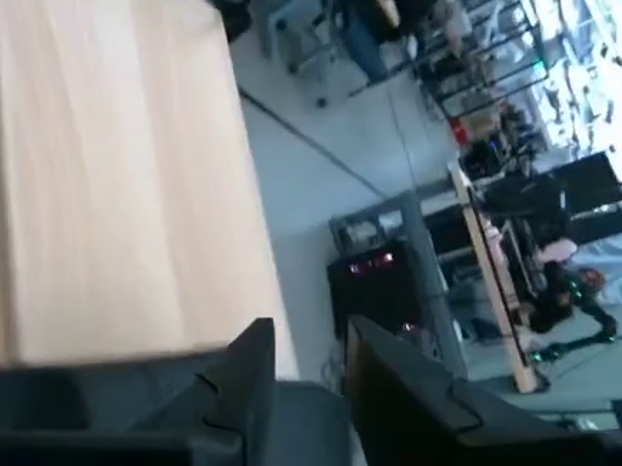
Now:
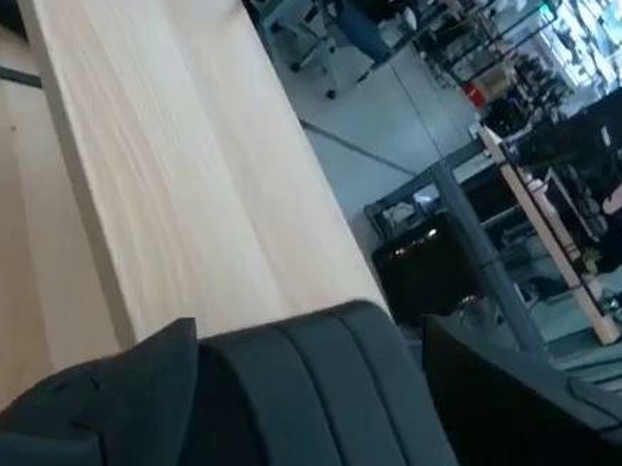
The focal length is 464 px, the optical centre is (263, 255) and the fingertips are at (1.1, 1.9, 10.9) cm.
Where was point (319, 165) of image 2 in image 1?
[259, 192]
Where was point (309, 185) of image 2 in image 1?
[243, 215]
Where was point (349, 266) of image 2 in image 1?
[263, 296]
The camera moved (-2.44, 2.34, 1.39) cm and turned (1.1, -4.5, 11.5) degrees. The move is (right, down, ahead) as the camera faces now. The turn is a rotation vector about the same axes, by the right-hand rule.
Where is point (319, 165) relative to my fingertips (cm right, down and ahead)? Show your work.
Same point in image 1: (259, 192)
Lens distortion: small
Corrected for the turn = (259, 192) rotated by (-1.1, 4.5, -11.5) degrees = (284, 199)
Disparity in x = 284 - 319 = -35 px
Pixels from centre = 284 - 263 = 21 px
Depth = (focal length · move right - pixels from centre · move ahead) / disparity = (464 · (-2.44) - 21 · 1.39) / (-35) = (-1132.16 - 29.19) / (-35) = -1161.35 / (-35) = 33.2 cm
Right of the camera = (x - centre x) · depth / focal length = (319 - 263) · 33.2 / 464 = 4.0 cm
Down from the camera = (y - centre y) · depth / focal length = (165 - 255) · 33.2 / 464 = -6.4 cm
Offset = (right, down, depth) - fingertips = (4.0, -6.4, 33.2) - (1.1, 1.9, 10.9) = (2.9, -8.3, 22.3) cm
Would closing now pinch that exact spot? no
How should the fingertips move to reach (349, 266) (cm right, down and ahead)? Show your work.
Same point in image 1: (263, 296)
Lens distortion: small
Corrected for the turn = (263, 296) rotated by (-1.1, 4.5, -11.5) degrees = (308, 301)
Disparity in x = 308 - 349 = -41 px
Pixels from centre = 308 - 263 = 45 px
Depth = (focal length · move right - pixels from centre · move ahead) / disparity = (464 · (-2.44) - 45 · 1.39) / (-41) = (-1132.16 - 62.55) / (-41) = -1194.71 / (-41) = 29.1 cm
Right of the camera = (x - centre x) · depth / focal length = (349 - 263) · 29.1 / 464 = 5.4 cm
Down from the camera = (y - centre y) · depth / focal length = (266 - 255) · 29.1 / 464 = 0.7 cm
Offset = (right, down, depth) - fingertips = (5.4, 0.7, 29.1) - (1.1, 1.9, 10.9) = (4.3, -1.2, 18.2) cm
Would closing now pinch that exact spot? no
